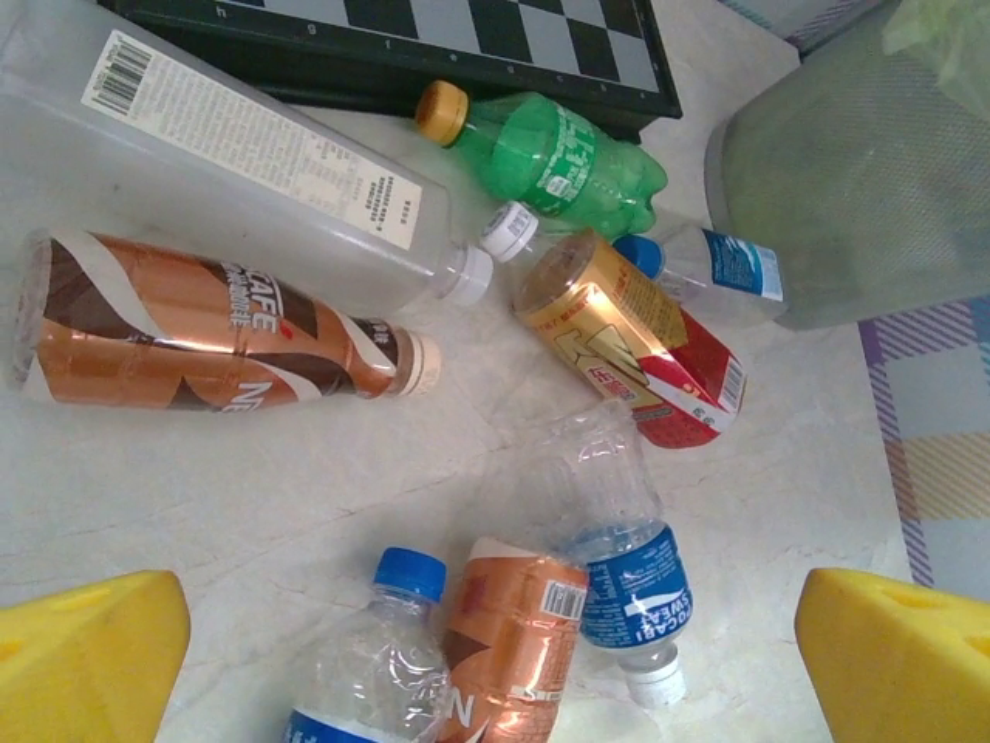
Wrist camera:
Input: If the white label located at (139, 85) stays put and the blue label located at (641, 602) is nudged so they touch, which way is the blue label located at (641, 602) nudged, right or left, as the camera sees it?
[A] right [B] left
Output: [B] left
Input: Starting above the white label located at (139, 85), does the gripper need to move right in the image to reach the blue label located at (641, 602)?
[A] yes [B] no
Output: [A] yes
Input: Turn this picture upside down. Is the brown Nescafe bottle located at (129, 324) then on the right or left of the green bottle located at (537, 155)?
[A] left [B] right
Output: [B] right
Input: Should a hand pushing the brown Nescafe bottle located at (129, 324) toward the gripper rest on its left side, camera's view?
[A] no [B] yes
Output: [B] yes
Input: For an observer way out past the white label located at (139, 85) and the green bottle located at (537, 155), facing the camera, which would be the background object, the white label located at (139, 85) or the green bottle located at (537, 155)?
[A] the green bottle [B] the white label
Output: [B] the white label
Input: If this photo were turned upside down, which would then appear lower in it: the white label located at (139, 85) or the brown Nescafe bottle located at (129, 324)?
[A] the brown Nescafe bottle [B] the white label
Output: [B] the white label
